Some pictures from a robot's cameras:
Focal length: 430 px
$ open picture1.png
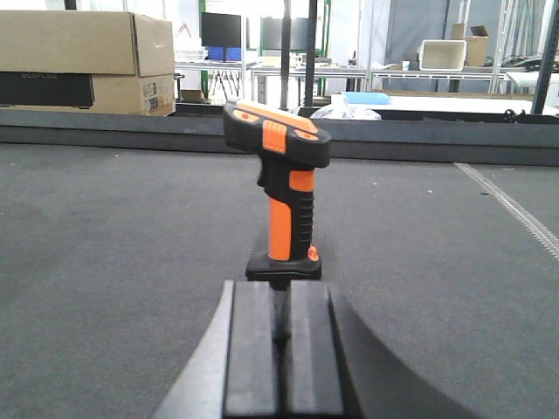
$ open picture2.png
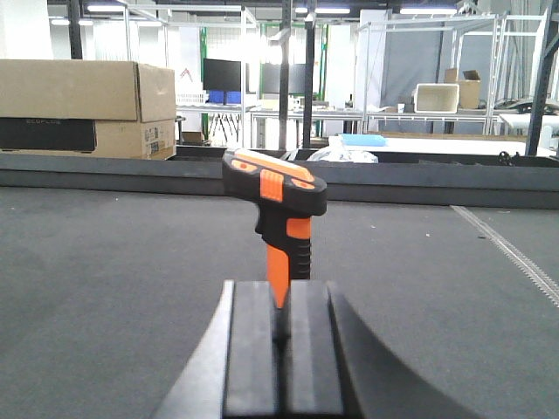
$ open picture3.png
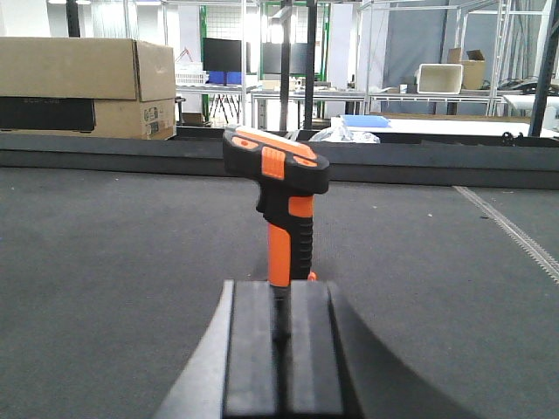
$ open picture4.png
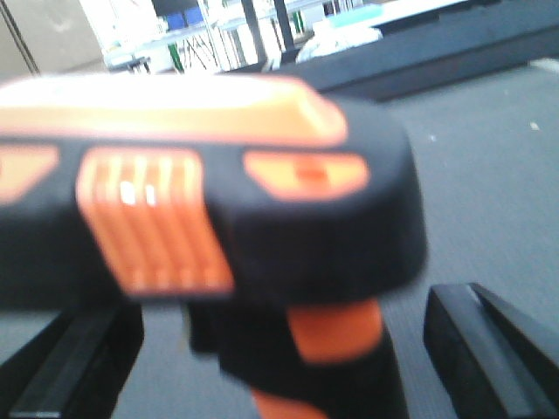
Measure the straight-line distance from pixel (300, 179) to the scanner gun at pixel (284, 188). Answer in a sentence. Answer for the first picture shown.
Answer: Measured in 3D, the distance from pixel (300, 179) to the scanner gun at pixel (284, 188) is 1.8 cm.
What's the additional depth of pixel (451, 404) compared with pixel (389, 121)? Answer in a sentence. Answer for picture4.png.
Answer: Taking pixel (389, 121) as the reference, pixel (451, 404) is farther away by 11.0 cm.
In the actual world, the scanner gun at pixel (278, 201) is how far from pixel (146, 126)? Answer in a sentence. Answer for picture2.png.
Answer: From the scanner gun at pixel (278, 201) to pixel (146, 126) it is 75.6 cm.
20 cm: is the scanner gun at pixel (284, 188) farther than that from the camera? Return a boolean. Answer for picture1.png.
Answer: true
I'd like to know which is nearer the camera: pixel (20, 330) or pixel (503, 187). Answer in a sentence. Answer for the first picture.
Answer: Looking at pixel (20, 330) and pixel (503, 187), the camera sits closer to pixel (20, 330).
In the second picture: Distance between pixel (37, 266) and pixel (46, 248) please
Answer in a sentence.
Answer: From pixel (37, 266) to pixel (46, 248) it is 7.4 cm.
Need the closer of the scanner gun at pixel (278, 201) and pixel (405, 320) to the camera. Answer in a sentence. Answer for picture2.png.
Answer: Of the scanner gun at pixel (278, 201) and pixel (405, 320), nearest the camera position is the scanner gun at pixel (278, 201).
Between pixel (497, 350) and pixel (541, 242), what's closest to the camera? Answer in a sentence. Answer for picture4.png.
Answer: Between pixel (497, 350) and pixel (541, 242), the one that comes first in depth is pixel (497, 350).
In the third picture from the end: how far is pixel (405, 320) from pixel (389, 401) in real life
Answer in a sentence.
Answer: The direct distance between pixel (389, 401) and pixel (405, 320) works out to 43.5 cm.
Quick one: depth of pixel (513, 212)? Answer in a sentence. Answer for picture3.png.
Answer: From the lens, pixel (513, 212) is about 76.7 cm away.
